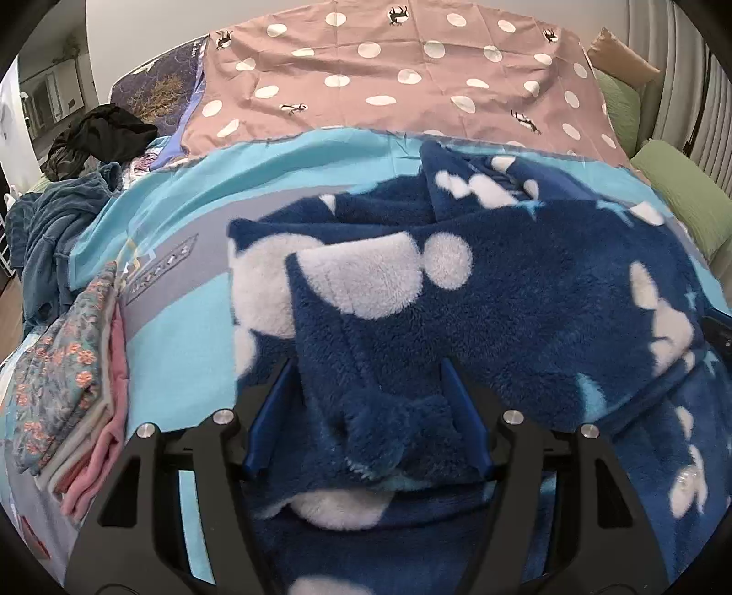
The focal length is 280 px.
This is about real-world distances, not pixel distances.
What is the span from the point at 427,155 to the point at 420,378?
0.187 meters

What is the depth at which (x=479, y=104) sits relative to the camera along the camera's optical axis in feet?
1.829

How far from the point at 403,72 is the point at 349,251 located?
785 millimetres

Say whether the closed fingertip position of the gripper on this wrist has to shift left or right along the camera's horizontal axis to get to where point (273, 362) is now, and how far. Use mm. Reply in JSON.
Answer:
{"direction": "left", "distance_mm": 39}

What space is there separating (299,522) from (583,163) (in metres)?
0.823

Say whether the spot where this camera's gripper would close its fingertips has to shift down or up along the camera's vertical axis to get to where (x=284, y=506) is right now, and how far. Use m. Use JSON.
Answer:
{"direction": "down", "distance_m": 0.041}

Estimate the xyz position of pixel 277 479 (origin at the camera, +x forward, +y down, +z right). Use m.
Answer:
(0.077, 0.065, -0.031)

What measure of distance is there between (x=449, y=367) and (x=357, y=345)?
0.116 feet

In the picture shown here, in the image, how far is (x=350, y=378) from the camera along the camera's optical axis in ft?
0.318

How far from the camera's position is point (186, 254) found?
26.0 cm

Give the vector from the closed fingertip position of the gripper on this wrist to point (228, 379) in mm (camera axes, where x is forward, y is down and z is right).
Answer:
(8, 15, -77)

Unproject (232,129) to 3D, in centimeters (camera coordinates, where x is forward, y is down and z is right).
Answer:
(57.4, -41.3, -34.2)

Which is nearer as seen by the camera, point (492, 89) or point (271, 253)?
point (271, 253)

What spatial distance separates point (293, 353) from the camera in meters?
0.113

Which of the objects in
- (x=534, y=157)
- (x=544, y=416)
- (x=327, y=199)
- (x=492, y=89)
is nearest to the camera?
(x=544, y=416)

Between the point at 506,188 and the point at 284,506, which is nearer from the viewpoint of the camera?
the point at 284,506

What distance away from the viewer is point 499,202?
0.175 meters

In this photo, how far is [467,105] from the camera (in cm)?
54.1

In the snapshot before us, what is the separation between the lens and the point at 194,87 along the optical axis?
632 mm

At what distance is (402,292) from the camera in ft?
0.385

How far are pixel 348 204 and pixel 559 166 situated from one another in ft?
1.981

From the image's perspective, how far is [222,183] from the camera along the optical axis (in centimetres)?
38.9

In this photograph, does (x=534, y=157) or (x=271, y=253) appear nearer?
(x=271, y=253)

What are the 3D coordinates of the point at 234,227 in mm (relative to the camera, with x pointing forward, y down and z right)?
(157, -39, -81)

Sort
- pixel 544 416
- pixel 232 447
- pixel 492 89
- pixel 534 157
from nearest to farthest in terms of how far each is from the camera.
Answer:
pixel 232 447 < pixel 544 416 < pixel 534 157 < pixel 492 89

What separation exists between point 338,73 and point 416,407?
859 millimetres

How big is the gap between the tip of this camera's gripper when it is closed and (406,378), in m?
0.034
